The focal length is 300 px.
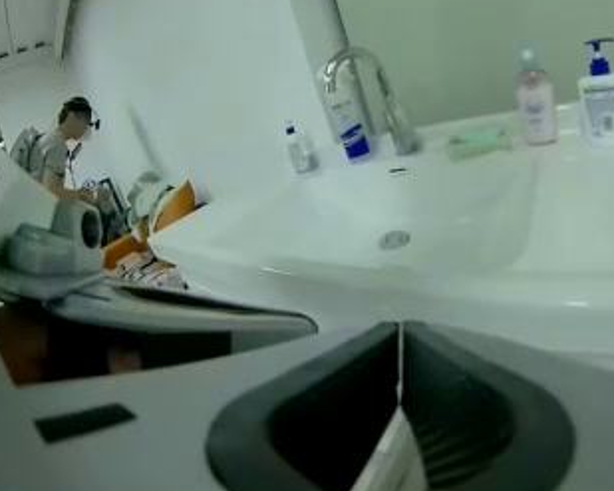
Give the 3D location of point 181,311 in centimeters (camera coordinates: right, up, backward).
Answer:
(-4.7, -2.5, -11.7)

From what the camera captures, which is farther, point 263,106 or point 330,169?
point 263,106

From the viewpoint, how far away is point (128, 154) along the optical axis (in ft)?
7.849

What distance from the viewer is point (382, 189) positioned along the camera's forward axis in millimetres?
631

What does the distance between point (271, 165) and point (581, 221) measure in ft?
3.289

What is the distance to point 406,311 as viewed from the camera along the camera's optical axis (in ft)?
0.780

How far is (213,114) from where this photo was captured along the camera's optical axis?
118.3 centimetres

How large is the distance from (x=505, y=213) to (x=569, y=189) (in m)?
0.183

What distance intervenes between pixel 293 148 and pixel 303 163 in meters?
0.053

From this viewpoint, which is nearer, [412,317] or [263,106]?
[412,317]

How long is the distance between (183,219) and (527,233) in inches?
30.96

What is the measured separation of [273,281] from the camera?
14.51 inches

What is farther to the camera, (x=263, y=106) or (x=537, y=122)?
(x=263, y=106)

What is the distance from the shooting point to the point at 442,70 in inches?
26.12

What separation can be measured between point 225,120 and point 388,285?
1.107 meters

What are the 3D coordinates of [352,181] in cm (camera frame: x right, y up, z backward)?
(10.2, 14.5, -68.4)

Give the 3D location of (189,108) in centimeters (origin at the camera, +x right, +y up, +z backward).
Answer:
(-56.1, 58.6, -130.2)

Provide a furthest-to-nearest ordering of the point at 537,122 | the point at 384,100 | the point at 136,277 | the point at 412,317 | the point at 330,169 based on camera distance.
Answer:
the point at 136,277
the point at 330,169
the point at 384,100
the point at 537,122
the point at 412,317

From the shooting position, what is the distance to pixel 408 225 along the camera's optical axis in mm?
598

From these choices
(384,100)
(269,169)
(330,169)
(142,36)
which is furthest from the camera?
(142,36)

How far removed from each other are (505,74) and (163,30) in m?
1.438

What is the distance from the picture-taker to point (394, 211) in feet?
2.038

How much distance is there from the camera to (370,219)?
67.0cm
